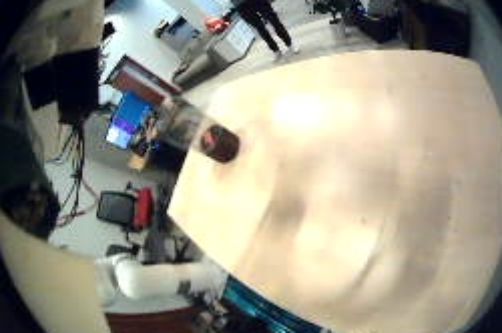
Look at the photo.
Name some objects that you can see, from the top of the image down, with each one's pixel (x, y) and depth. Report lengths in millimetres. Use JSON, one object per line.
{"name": "red bag", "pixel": [215, 25], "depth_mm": 2135}
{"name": "computer monitor", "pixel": [133, 111], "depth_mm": 1383}

